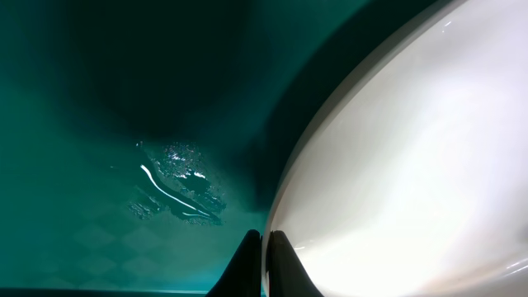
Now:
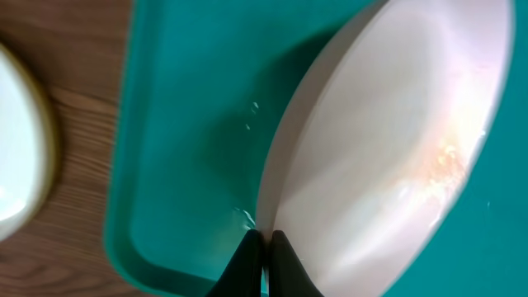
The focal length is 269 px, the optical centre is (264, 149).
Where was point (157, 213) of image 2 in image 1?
out of view
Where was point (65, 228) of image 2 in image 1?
out of view
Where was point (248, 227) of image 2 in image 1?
[148, 202]
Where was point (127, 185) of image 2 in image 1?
out of view
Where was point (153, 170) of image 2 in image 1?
out of view
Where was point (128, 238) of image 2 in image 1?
out of view
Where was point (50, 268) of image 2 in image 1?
out of view
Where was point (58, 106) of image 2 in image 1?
out of view
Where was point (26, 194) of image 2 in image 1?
out of view
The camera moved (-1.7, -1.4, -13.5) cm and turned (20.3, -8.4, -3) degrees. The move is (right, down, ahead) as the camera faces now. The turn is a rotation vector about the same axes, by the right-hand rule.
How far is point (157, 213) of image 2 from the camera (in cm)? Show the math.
Same point in image 1: out of view, so can't triangulate
Depth by eye ≈ 22.4 cm
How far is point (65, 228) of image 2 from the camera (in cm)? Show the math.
Same point in image 1: out of view, so can't triangulate
Depth by eye ≈ 23.3 cm
